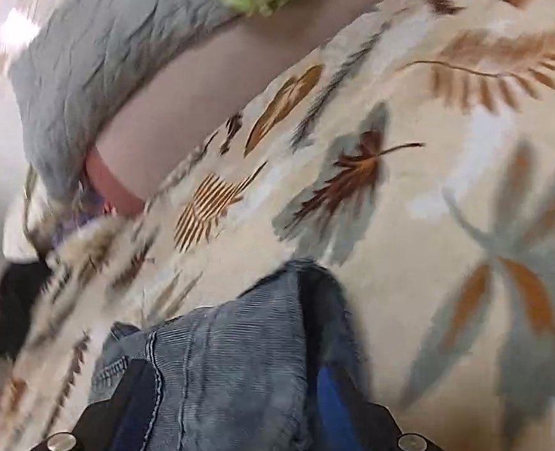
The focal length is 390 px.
The blanket at (x=511, y=133) is at a depth of 9 in.
The picture puts the spot at pixel (x=366, y=14) at a depth of 22 in.
The distance from the camera to the spot at pixel (x=287, y=367) comes out to 7 in.
The depth of the spot at pixel (x=460, y=87) is 11 in.
The distance from the camera to the spot at pixel (x=171, y=421) comes out to 8 in.
